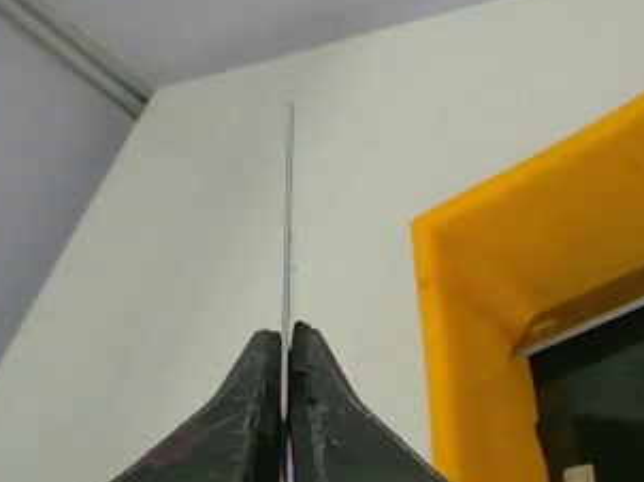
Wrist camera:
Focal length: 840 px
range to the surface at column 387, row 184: 0.500m
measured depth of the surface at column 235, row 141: 0.667m
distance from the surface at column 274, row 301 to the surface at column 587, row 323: 0.239m
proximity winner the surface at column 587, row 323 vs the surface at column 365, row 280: the surface at column 587, row 323
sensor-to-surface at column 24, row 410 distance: 0.656m
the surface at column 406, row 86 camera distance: 0.545m
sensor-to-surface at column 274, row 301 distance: 0.513m
